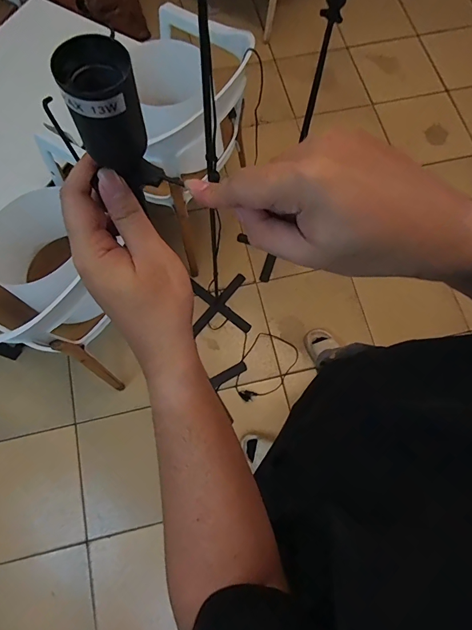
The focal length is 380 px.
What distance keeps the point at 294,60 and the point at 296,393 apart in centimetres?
205.8

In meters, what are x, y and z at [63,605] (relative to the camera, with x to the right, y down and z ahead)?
(-0.634, 1.067, 1.389)

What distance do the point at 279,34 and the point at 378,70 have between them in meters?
0.613

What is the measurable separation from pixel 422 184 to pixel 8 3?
2.078 metres

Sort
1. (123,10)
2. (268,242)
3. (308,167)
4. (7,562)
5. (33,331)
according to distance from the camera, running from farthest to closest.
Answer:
(123,10), (7,562), (33,331), (268,242), (308,167)

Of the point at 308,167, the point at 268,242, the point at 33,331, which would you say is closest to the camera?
the point at 308,167

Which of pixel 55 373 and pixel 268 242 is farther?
pixel 55 373

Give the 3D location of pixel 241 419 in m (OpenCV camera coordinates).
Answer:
(0.022, 0.418, 1.511)

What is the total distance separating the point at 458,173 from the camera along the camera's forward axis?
74.01 inches

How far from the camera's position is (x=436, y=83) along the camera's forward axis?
2119 millimetres

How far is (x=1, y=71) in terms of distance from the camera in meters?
1.544

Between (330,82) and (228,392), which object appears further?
(330,82)

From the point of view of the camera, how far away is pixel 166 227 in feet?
4.296

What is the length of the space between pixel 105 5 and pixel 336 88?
1256 mm

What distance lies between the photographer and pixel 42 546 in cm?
139.9

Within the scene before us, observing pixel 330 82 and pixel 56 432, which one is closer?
pixel 56 432

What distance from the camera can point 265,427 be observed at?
1519mm

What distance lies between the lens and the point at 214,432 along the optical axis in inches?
11.18

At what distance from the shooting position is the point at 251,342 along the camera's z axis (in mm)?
1617

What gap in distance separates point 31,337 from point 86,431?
755 mm

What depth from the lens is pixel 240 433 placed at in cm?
149.3

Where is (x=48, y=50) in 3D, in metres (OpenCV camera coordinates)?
(-0.772, -1.091, 1.558)

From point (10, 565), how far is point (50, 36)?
2.100 meters
